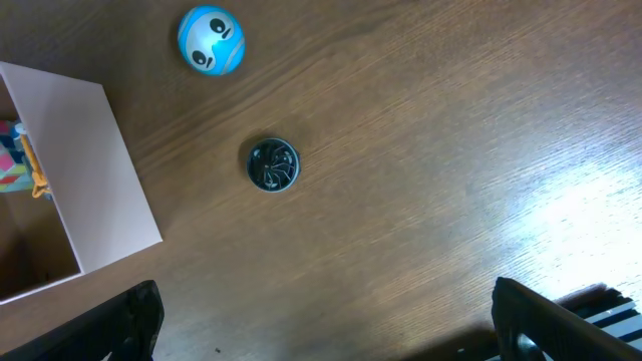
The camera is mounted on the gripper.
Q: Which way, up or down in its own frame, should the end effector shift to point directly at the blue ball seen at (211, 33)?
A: up
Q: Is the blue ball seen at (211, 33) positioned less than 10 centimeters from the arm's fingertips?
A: no
